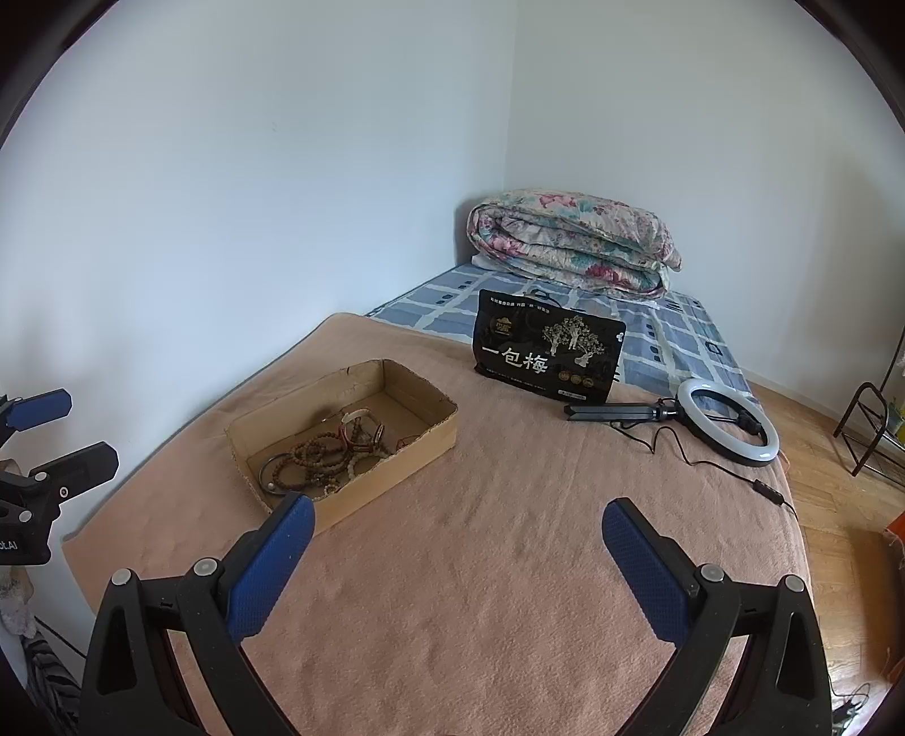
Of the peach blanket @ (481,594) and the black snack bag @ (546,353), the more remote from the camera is the black snack bag.
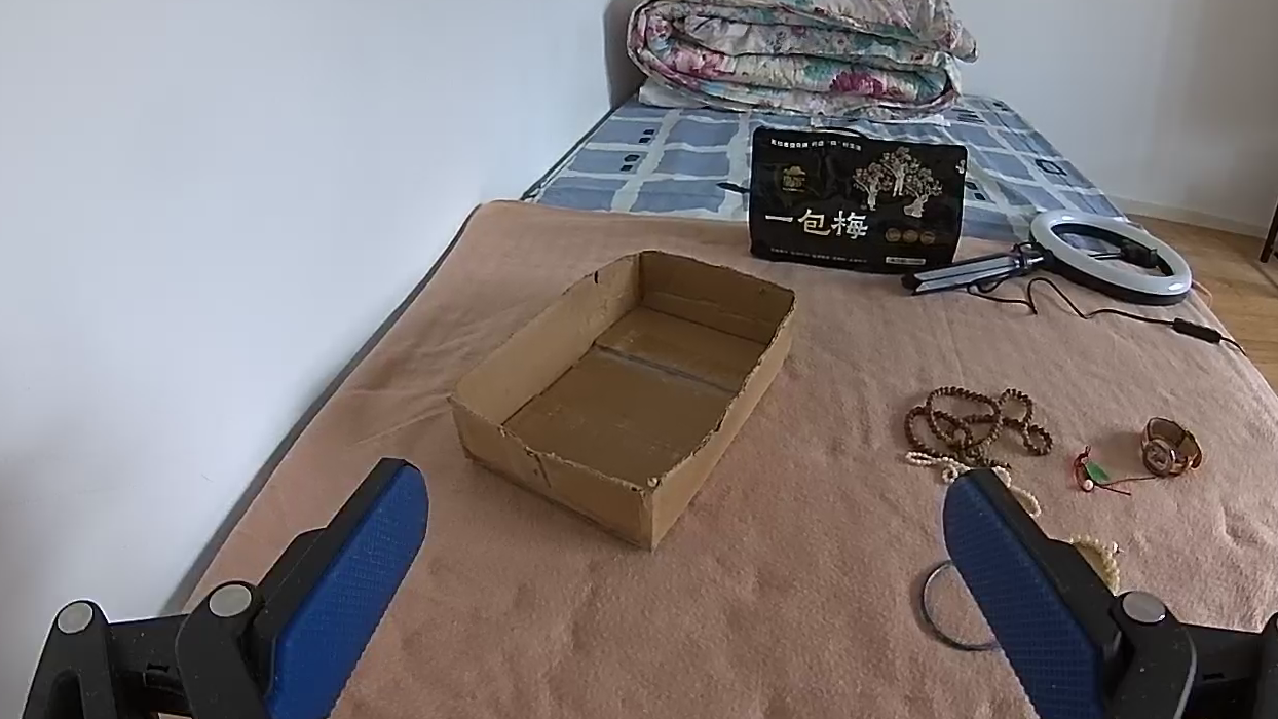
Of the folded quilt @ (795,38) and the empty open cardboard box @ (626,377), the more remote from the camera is the folded quilt.
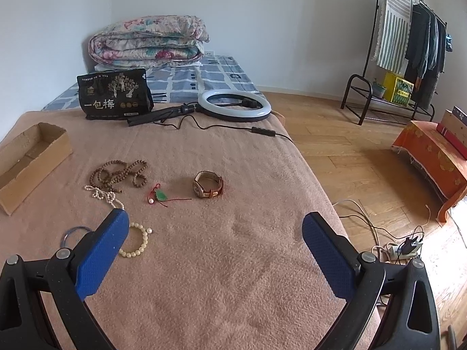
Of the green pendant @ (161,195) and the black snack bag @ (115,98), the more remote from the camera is the black snack bag.
